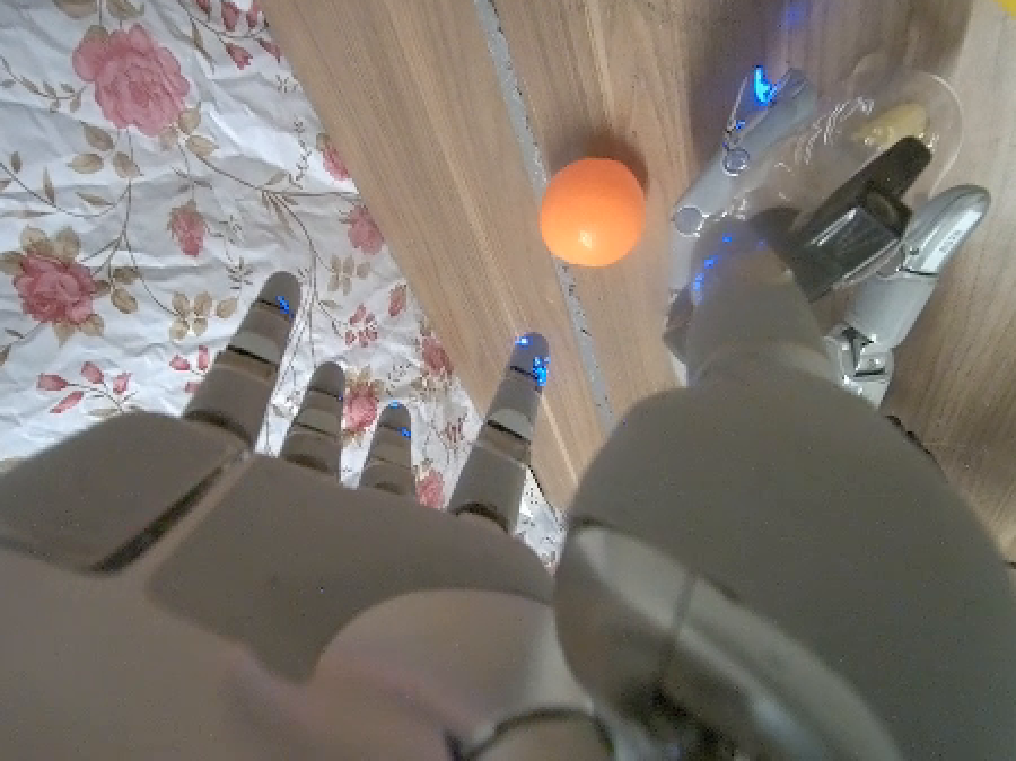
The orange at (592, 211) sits 34.8 centimetres from the camera.
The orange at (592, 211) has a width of 6.9 centimetres.
